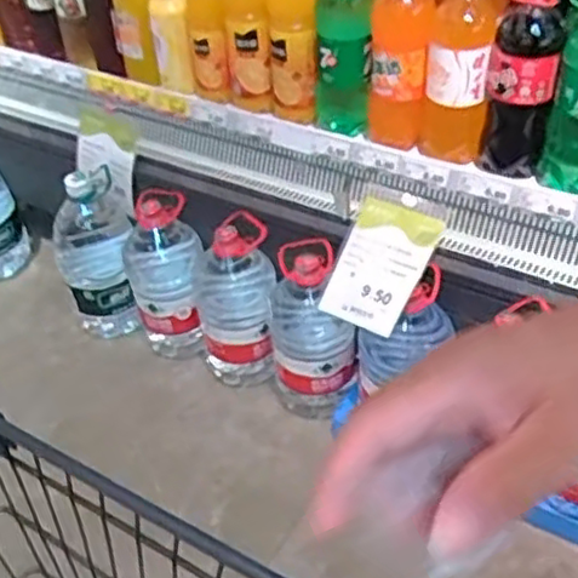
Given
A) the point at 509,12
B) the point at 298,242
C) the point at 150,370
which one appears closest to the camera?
the point at 509,12

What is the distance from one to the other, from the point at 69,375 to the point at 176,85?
0.60 meters

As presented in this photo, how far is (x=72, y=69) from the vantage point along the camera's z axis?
1.70 metres

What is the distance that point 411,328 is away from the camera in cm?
132.5

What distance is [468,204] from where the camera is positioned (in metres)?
1.30

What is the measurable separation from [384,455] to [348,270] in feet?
3.14

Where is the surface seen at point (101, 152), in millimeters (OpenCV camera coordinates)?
(-355, -258, 1507)

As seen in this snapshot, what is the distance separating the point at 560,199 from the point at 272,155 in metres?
0.49

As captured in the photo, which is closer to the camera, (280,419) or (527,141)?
(527,141)

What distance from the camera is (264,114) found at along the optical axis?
1478 millimetres

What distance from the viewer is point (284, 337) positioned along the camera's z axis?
141.4cm

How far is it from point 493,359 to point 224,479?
113.4cm

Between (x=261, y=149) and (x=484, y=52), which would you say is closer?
(x=484, y=52)

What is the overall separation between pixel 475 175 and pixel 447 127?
0.09 metres

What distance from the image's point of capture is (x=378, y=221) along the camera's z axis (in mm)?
1259

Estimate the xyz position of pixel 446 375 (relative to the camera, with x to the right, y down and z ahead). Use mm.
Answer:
(58, 32, 295)

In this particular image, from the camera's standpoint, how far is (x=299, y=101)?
56.04 inches

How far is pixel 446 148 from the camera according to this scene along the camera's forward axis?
1347 millimetres

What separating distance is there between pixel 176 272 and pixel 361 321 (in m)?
0.45

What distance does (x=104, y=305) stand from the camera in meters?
1.57

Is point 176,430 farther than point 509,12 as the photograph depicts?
Yes

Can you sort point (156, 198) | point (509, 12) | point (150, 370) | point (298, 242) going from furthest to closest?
point (150, 370), point (156, 198), point (298, 242), point (509, 12)

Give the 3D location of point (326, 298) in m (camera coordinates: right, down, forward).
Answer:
(0.059, 0.015, 1.259)
